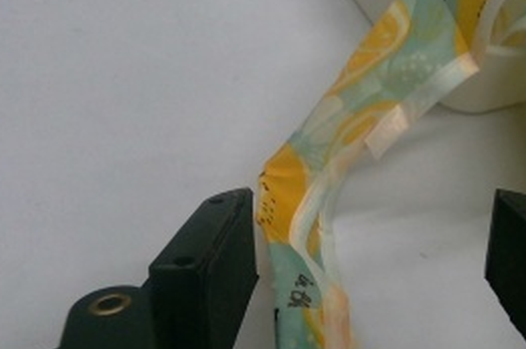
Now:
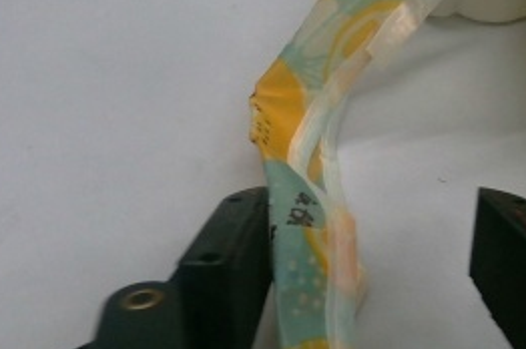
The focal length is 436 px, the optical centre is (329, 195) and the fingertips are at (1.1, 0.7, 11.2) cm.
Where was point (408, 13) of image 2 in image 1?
[402, 114]
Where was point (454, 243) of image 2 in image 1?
[436, 315]
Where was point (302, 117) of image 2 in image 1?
[303, 194]
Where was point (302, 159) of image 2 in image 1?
[302, 233]
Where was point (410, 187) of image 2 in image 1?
[397, 261]
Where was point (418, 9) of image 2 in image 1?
[411, 112]
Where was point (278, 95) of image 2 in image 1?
[283, 175]
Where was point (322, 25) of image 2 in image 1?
[327, 119]
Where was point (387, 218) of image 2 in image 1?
[376, 289]
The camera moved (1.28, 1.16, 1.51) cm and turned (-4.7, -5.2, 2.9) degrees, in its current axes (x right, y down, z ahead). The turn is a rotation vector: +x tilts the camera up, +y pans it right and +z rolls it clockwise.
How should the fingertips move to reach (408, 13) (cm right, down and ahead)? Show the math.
Match in image 1: (402, 114)
Lens distortion: small
Corrected for the turn = (402, 114) rotated by (4.7, 5.2, -2.9) degrees = (440, 70)
Shift in y = 70 - 13 = 57 px
Pixels from centre = 70 - 195 = -125 px
Depth = (focal length * move down - pixels from centre * move ahead) / shift = (436 * 1.16 - (-125) * 1.51) / 57 = (505.76 - (-188.75)) / 57 = 694.51 / 57 = 12.2 cm
Right of the camera = (x - centre x) * depth / focal length = (408 - 329) * 12.2 / 436 = 2.2 cm
Down from the camera = (y - centre y) * depth / focal length = (13 - 195) * 12.2 / 436 = -5.1 cm
Offset = (right, down, depth) - fingertips = (2.2, -5.1, 12.2) - (1.1, 0.7, 11.2) = (1.1, -5.8, 1.0) cm
Is that point where the fingertips would close? no
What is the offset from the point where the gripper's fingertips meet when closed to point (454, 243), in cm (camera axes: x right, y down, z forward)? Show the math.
Match in image 1: (436, 315)
Lens distortion: small
Corrected for the turn = (436, 315) rotated by (4.7, 5.2, -2.9) degrees = (482, 273)
Shift in y = 273 - 243 = 30 px
Pixels from centre = 273 - 195 = 78 px
Depth = (focal length * move down - pixels from centre * move ahead) / shift = (436 * 1.16 - 78 * 1.51) / 30 = (505.76 - 117.78) / 30 = 387.98 / 30 = 12.9 cm
Right of the camera = (x - centre x) * depth / focal length = (454 - 329) * 12.9 / 436 = 3.7 cm
Down from the camera = (y - centre y) * depth / focal length = (243 - 195) * 12.9 / 436 = 1.4 cm
Offset = (right, down, depth) - fingertips = (3.7, 1.4, 12.9) - (1.1, 0.7, 11.2) = (2.6, 0.7, 1.7) cm
Is that point where the fingertips would close? maybe
